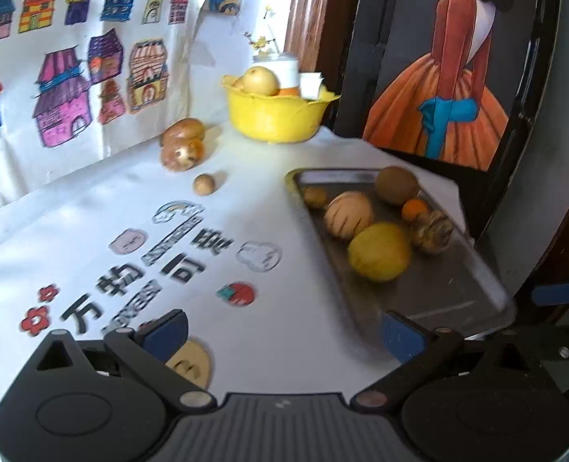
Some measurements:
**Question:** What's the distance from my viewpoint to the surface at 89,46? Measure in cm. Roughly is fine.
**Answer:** 24 centimeters or so.

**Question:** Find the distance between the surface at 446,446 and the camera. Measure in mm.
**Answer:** Depth: 39 millimeters.

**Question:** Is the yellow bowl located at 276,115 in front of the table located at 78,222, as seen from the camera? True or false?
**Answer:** False.

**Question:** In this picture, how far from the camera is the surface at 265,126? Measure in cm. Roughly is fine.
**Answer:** 48 centimeters or so.

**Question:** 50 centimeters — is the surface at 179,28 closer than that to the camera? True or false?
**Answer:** True.

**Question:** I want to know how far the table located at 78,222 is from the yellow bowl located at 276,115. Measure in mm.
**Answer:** It comes to 330 millimeters.

